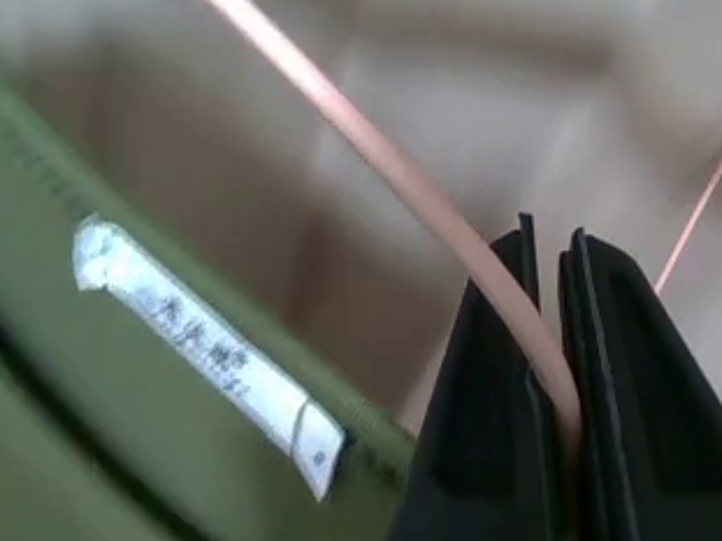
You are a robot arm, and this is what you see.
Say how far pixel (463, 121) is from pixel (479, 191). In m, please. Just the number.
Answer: 0.050
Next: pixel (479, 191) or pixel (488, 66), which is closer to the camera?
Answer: pixel (488, 66)
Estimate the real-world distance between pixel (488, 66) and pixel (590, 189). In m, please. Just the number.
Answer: 0.094
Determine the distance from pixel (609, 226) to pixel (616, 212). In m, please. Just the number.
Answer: 0.011
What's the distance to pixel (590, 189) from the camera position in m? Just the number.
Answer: 0.419
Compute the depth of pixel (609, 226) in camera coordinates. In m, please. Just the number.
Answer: 0.430
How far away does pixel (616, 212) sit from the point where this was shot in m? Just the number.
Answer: 0.422
